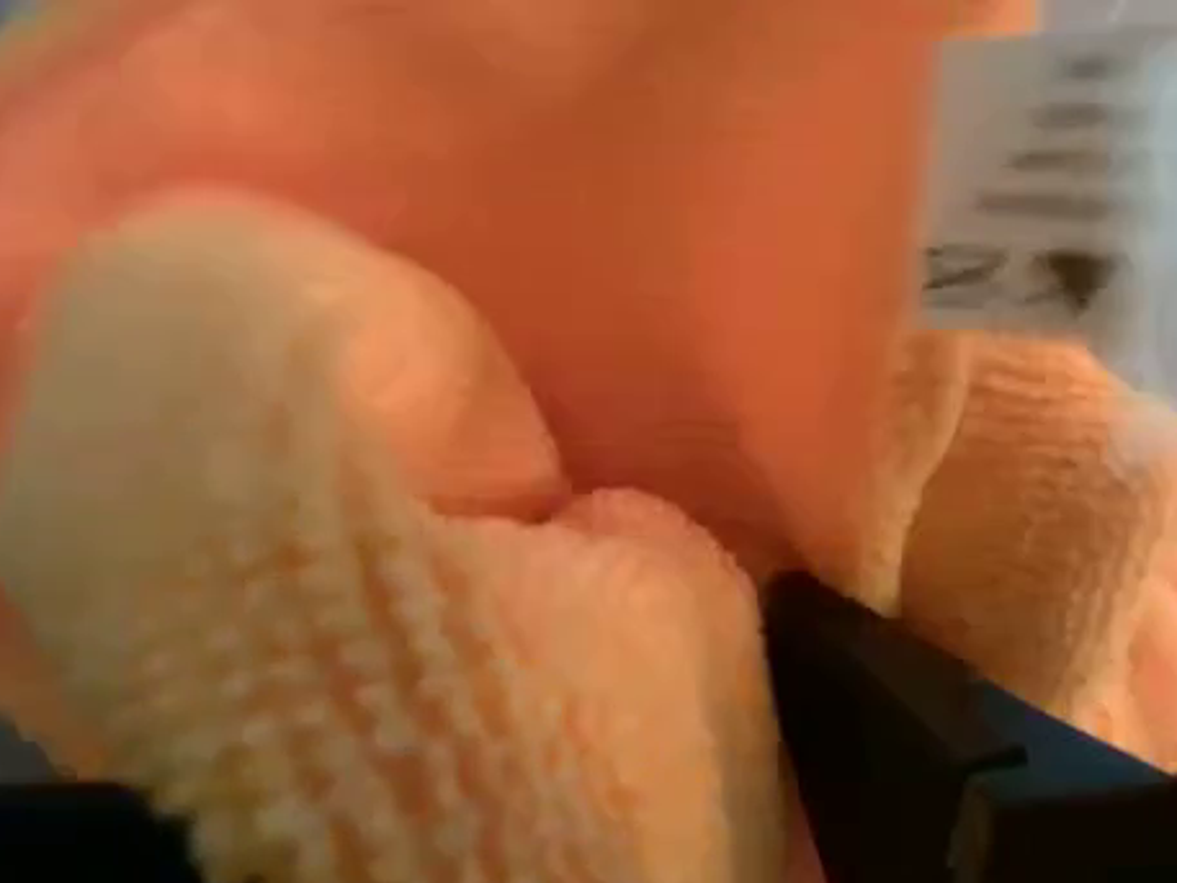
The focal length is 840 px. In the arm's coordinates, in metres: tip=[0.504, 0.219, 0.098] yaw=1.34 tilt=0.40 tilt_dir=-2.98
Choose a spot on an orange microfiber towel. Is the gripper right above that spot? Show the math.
Orange microfiber towel: at (392, 657)
Going straight down, the gripper lands at: (711, 609)
Gap right in the image: about -0.020 m
Gap up in the image: about 0.003 m
Image right, in the arm's axes = (cos(yaw), sin(yaw)) = (cos(1.34), sin(1.34)) = (0.229, 0.973)
Image up, in the arm's axes = (-sin(yaw), cos(yaw)) = (-0.973, 0.229)
Move = gap right * image right + gap up * image up = -0.020 * (0.229, 0.973) + 0.003 * (-0.973, 0.229) = (-0.007, -0.019) m
Goal = tip + move = (0.504, 0.219) + (-0.007, -0.019) = (0.497, 0.200) m
Length of the move = sqrt((-0.007)^2 + (-0.019)^2) = 0.02025 m
Lined up (within 0.02 m)? 0.02025 >= 0.02, so no
